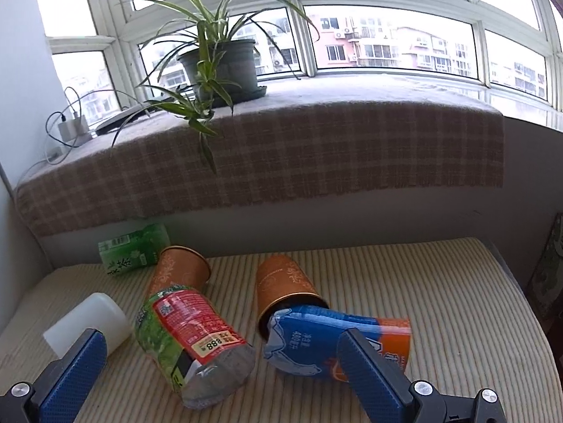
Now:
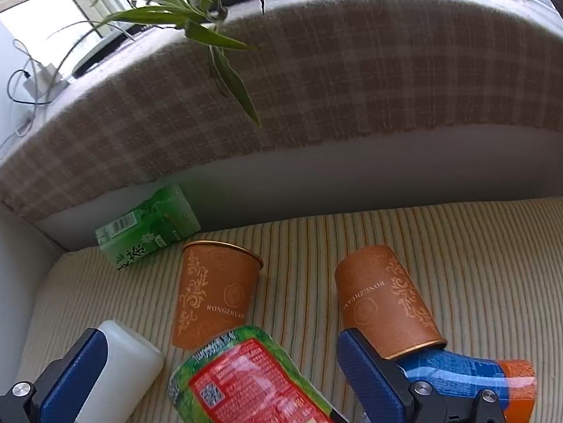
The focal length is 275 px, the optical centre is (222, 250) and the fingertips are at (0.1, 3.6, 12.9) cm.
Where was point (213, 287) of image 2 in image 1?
[176, 272]
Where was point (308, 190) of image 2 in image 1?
[251, 237]
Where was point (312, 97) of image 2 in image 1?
[256, 171]
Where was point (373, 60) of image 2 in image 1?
[296, 148]
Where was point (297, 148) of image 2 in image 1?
[245, 205]
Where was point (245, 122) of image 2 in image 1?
[214, 184]
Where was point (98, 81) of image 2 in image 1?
[127, 140]
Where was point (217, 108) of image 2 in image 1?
[198, 173]
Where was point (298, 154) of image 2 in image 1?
[245, 211]
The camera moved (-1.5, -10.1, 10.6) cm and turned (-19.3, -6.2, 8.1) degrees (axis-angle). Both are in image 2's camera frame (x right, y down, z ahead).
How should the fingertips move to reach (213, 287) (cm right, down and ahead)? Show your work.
In image 1: (176, 272)
Lens distortion: small
Corrected for the turn = (176, 272) rotated by (19.3, 6.2, -8.1) degrees = (202, 183)
Shift in y = 183 - 287 = -104 px
Pixels from centre = 183 - 250 = -67 px
Depth = (focal length * move down - pixels from centre * move ahead) / shift = (275 * (-10.1) - (-67) * 10.6) / (-104) = (-2777.5 - (-710.2)) / (-104) = -2067.3 / (-104) = 19.9 cm
Right of the camera = (x - centre x) * depth / focal length = (213 - 222) * 19.9 / 275 = -0.7 cm
Down from the camera = (y - centre y) * depth / focal length = (287 - 250) * 19.9 / 275 = 2.7 cm
From the fingertips = (right, down, depth) - fingertips = (-0.7, 2.7, 19.9) - (0.1, 3.6, 12.9) = (-0.8, -0.9, 7.0) cm
Between the fingers? no
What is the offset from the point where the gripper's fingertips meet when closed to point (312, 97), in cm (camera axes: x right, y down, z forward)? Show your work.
In image 1: (256, 171)
Lens distortion: too large to triangulate
Depth ~ 19.2 cm
Right of the camera ~ 7.4 cm
Down from the camera ~ -12.5 cm
From the fingertips = (right, down, depth) - fingertips = (7.4, -12.5, 19.2) - (0.1, 3.6, 12.9) = (7.3, -16.1, 6.3) cm
Between the fingers? no
